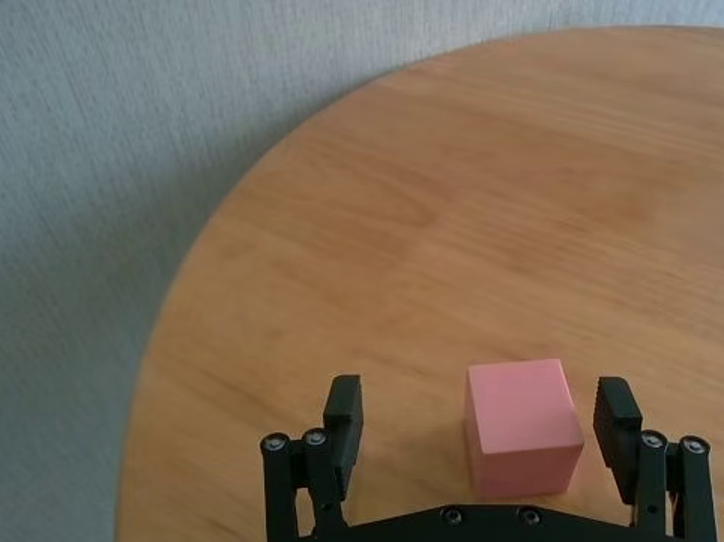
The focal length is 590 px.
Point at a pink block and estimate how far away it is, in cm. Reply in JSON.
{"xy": [524, 434], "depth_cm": 16.9}
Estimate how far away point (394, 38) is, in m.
0.40
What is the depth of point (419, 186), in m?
0.31
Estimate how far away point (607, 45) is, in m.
0.45
